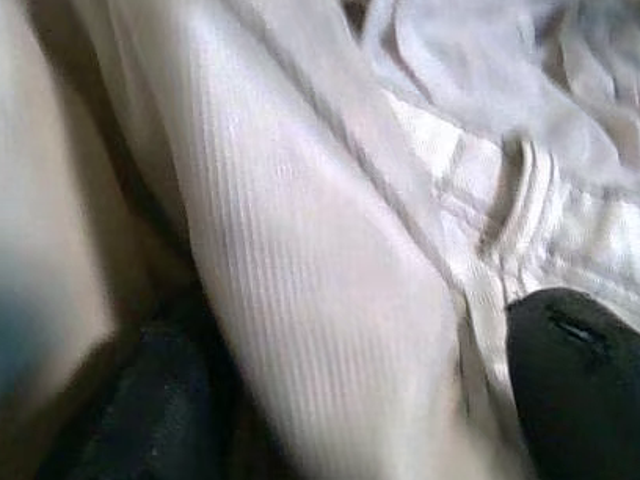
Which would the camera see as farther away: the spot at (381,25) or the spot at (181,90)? The spot at (381,25)
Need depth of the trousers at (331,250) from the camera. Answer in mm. 75mm
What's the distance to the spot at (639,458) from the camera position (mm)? 64mm
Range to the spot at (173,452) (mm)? 63mm
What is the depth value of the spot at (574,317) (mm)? 84mm
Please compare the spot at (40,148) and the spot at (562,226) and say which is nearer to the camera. The spot at (40,148)
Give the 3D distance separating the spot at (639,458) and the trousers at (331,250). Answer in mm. 40mm
